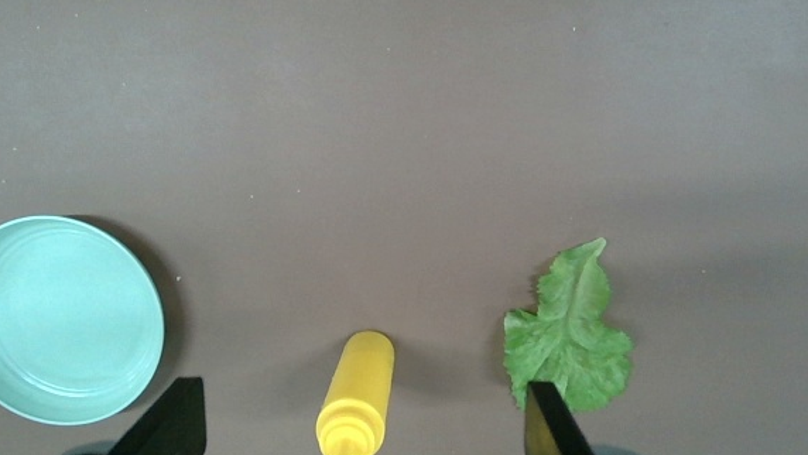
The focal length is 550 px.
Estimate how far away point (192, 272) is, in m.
0.505
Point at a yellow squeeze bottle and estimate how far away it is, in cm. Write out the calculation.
Position in the image: (351, 426)
Endpoints: (316, 426), (384, 431)
Size in pixels = sqrt((384 - 316)^2 + (431 - 426)^2) = 68 px
Actual size: about 4.6 cm
Depth = focal length * actual size / size in pixels = 550 * 4.6 / 68 = 37.2 cm
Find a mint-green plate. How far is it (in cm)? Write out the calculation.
Position in the image: (55, 308)
Endpoints: (57, 216), (57, 423)
Size in pixels = 423 - 216 = 207 px
Actual size: about 19.7 cm
Depth = focal length * actual size / size in pixels = 550 * 19.7 / 207 = 52.3 cm
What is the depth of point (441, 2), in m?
0.463
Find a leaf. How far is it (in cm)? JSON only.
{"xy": [564, 346], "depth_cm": 48.8}
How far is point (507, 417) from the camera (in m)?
0.513
